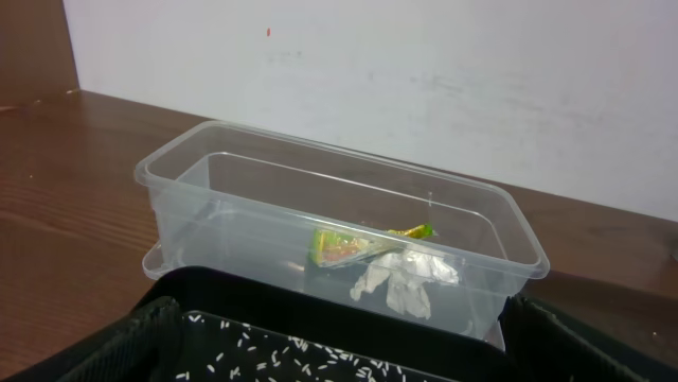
Out of the point at 495,45 and the point at 279,336, which is closer in?
1) the point at 279,336 2) the point at 495,45
1

Out of the point at 408,308 and the point at 271,39, which is closer in?
1) the point at 408,308 2) the point at 271,39
1

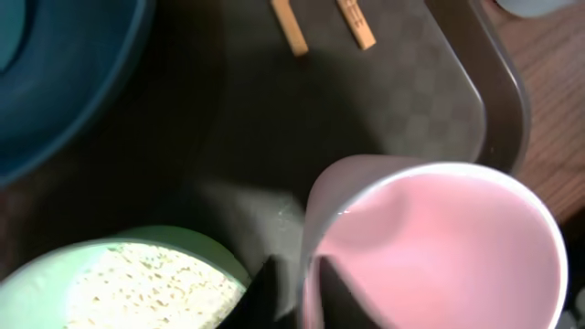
Out of the point at 237,269 and the point at 519,245, which is closer in?
1) the point at 519,245 2) the point at 237,269
1

Out of the point at 267,128 and the point at 526,305, which is closer in?
1) the point at 267,128 2) the point at 526,305
2

